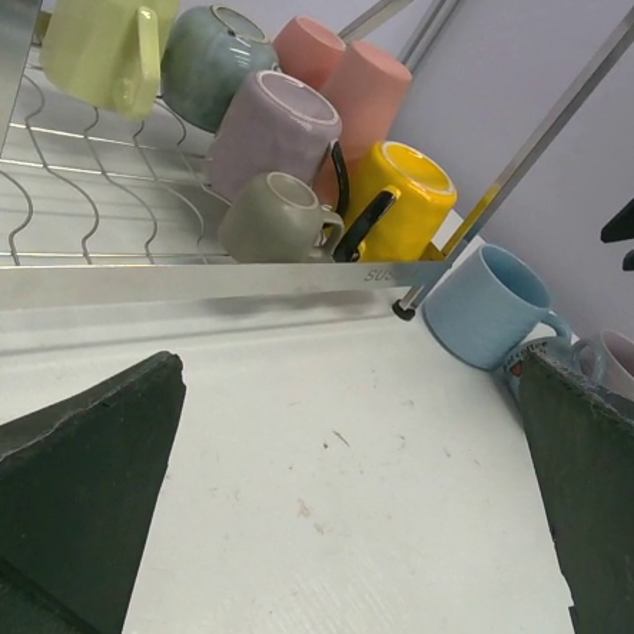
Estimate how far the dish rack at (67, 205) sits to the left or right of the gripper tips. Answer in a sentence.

The left/right gap between the gripper fingers and the dish rack measures 20.8 centimetres to the left.

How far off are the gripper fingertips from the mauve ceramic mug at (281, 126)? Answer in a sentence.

From the end effector fingertips to the mauve ceramic mug at (281, 126) it is 29.2 centimetres.

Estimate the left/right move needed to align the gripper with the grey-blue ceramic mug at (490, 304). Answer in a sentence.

In the left-right direction, the grey-blue ceramic mug at (490, 304) is displaced from the claw by 12.3 centimetres to the right.

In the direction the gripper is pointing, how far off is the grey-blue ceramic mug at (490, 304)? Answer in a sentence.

The gripper's remaining advance to be level with the grey-blue ceramic mug at (490, 304) is 24.4 centimetres.

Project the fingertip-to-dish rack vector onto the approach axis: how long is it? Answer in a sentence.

For the fingertips to be even with the dish rack, the arm must advance 22.3 centimetres.

